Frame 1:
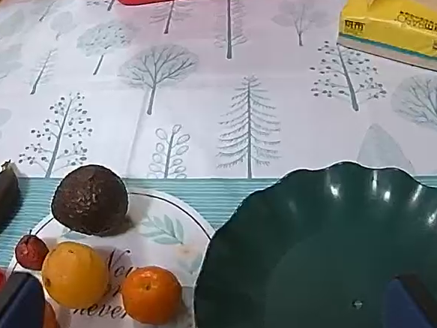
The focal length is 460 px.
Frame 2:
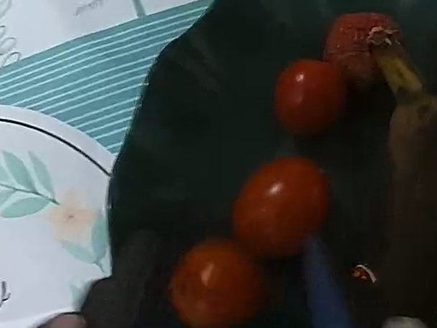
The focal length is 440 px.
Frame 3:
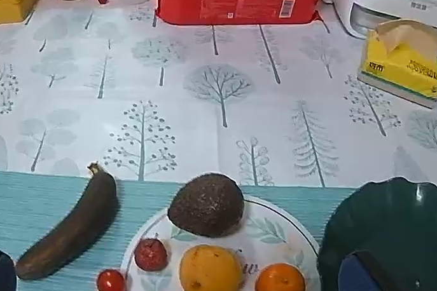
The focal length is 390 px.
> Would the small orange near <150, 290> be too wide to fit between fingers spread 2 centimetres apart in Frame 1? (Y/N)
Y
